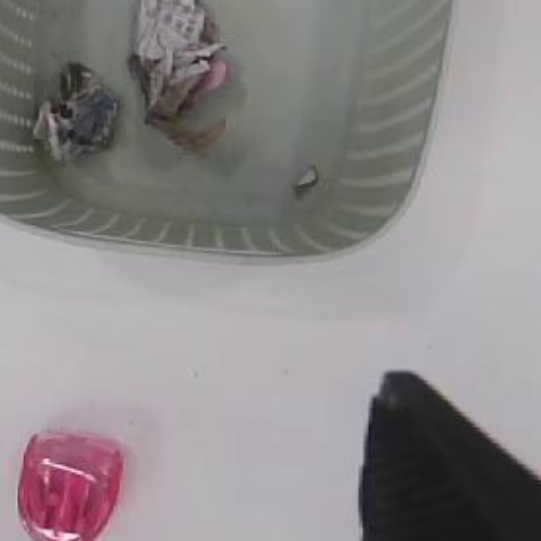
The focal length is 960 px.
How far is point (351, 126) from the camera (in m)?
0.371
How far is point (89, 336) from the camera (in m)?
0.378
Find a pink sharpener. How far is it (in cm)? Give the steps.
Pixel: (69, 489)
Endpoints: (18, 491), (122, 491)
Apparent size = 122 − 18 = 104 px
Actual size ≈ 3.9 cm
Distance = focal length × actual size / apparent size = 960 × 3.9 / 104 = 36.0 cm
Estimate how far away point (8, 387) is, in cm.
37.8
